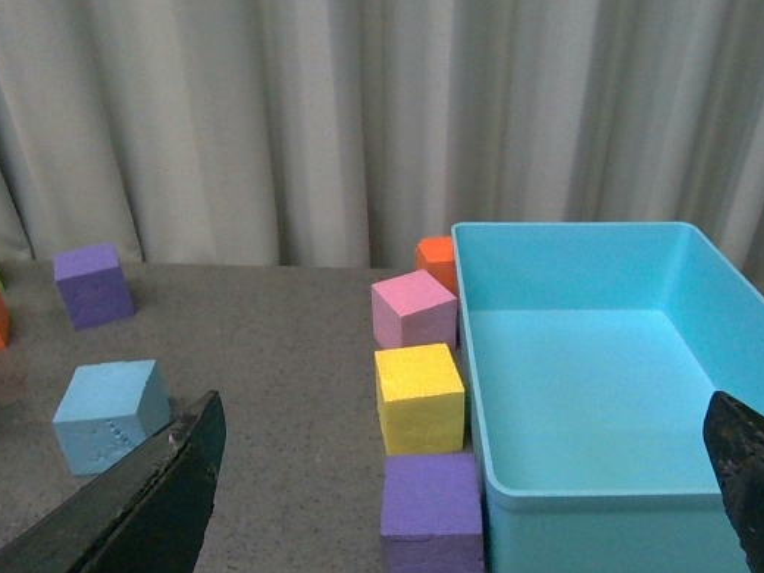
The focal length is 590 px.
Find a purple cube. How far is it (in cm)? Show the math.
Location: (431, 510)
Edges: (380, 527), (480, 523)
Size in the image = √((480 − 380)² + (527 − 523)²) = 100 px
True size ≈ 5.7 cm
Depth = focal length × true size ÷ size in the image = 590 × 5.7 ÷ 100 = 33.6 cm
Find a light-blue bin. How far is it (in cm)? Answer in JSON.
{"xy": [604, 328], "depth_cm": 60.0}
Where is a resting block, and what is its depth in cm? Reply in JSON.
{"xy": [115, 404], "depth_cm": 41.7}
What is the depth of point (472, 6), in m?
0.59
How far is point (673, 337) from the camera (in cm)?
58.5
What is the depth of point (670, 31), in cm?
60.6
